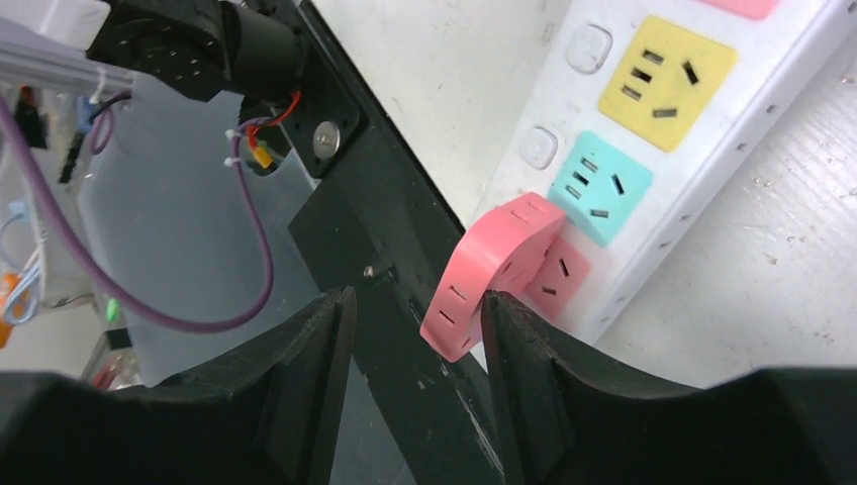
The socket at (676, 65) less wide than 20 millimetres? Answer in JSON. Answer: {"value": false}
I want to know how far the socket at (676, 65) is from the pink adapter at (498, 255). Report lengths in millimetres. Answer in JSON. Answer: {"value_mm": 86}
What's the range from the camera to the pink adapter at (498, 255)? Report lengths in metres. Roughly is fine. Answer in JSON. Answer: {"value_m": 0.15}
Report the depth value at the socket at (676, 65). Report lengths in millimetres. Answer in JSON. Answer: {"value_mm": 144}
